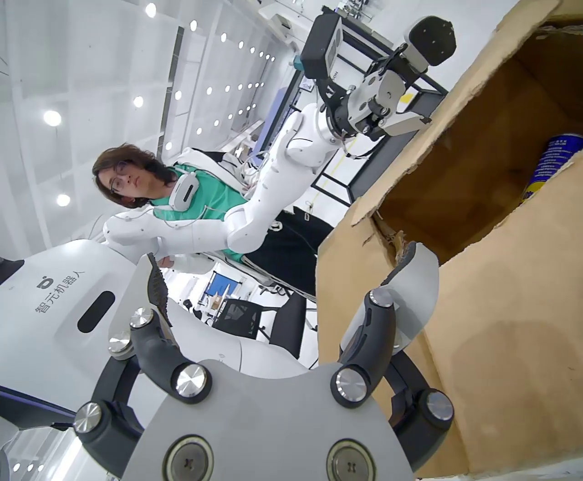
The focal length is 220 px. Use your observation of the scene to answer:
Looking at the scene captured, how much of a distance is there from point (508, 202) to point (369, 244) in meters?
0.211

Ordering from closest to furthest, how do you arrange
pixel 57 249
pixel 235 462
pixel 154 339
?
pixel 235 462
pixel 154 339
pixel 57 249

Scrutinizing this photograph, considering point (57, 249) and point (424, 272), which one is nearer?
point (424, 272)

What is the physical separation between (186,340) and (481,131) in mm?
545

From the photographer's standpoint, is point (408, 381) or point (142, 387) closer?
point (408, 381)

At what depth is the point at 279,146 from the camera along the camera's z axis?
434mm

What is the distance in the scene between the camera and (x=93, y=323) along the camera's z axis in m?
0.296

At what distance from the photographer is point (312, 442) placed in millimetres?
48

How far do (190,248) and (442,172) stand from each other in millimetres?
549

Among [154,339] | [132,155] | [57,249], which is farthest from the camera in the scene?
[132,155]

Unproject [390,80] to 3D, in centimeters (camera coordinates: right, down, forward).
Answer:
(14.1, -19.5, 26.7)

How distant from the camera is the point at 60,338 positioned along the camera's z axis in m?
0.263

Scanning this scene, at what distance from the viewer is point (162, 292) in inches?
4.08

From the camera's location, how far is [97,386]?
7.0 cm

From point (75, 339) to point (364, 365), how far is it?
377 millimetres

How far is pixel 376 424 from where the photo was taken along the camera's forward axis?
5.0 cm

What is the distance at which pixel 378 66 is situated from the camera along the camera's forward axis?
283 mm

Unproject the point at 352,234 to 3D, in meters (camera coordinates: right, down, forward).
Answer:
(0.100, 0.004, 0.306)

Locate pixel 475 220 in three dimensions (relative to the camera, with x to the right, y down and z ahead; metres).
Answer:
(0.288, -0.018, 0.305)

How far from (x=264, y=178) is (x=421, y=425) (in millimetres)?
467

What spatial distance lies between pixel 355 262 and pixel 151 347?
9.19 inches

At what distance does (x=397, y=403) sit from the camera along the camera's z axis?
0.075 meters

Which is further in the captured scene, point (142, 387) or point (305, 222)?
point (305, 222)
